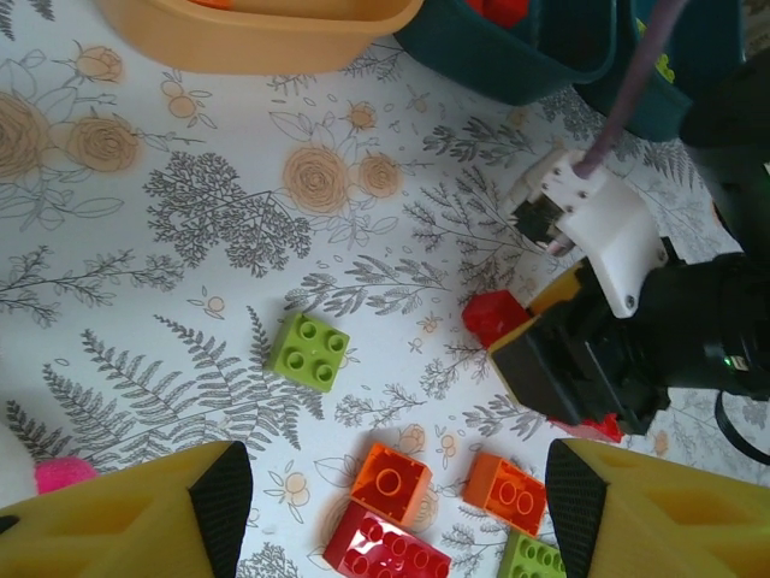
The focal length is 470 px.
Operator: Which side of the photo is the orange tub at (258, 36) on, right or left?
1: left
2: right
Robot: 1
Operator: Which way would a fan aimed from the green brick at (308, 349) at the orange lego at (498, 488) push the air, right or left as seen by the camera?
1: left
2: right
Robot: 2
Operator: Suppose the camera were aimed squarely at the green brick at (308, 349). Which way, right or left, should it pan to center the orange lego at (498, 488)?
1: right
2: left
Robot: 1
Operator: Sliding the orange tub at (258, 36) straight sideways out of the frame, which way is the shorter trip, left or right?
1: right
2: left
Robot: 2
